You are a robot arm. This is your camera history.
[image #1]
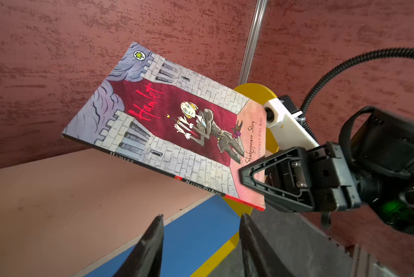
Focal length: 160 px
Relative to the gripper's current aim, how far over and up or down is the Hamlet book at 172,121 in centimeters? Correction is 2.9 centimetres to the left and 1.7 centimetres up.
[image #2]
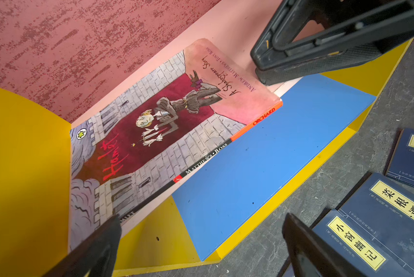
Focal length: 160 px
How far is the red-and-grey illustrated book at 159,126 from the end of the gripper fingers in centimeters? Distance is 9.8 centimetres.
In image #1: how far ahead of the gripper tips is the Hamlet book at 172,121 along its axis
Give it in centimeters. 9.8 centimetres ahead.
